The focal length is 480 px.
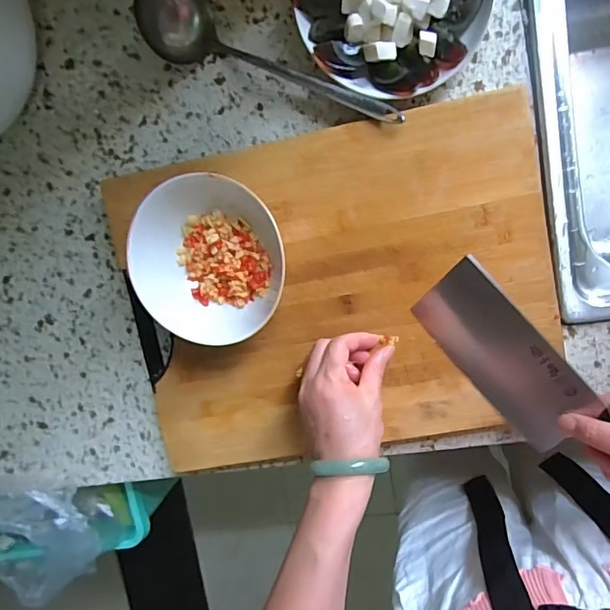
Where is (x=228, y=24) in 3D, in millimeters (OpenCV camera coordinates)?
(-62, -254, 485)

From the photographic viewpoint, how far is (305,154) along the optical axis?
1.484 ft

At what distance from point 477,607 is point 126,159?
20.58 inches

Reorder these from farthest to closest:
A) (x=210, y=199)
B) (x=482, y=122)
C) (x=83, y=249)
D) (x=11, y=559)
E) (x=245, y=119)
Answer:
(x=11, y=559) > (x=83, y=249) > (x=245, y=119) > (x=210, y=199) > (x=482, y=122)

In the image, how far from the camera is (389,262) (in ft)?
1.436

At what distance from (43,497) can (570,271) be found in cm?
55.5

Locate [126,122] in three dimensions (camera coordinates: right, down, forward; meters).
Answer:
(-0.162, -0.173, 0.523)

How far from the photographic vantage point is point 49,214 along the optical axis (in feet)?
1.812

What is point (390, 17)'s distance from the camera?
0.406 m

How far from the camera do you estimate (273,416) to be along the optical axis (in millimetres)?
480

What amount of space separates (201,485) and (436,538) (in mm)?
1075

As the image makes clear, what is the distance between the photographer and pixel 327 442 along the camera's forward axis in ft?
1.257

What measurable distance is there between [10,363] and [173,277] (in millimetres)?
245

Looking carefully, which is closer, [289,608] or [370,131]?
[289,608]

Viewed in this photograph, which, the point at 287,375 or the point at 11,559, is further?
the point at 11,559

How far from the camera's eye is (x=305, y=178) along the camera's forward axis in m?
0.453

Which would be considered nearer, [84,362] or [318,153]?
[318,153]

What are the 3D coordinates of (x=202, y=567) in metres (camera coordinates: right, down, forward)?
(-0.279, 0.762, 1.419)

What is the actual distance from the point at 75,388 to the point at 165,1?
381mm

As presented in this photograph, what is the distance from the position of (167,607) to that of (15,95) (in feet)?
4.678

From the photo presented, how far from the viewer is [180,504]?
4.736 feet

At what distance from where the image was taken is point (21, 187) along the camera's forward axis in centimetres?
56.0

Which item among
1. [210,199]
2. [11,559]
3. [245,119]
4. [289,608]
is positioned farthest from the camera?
[11,559]
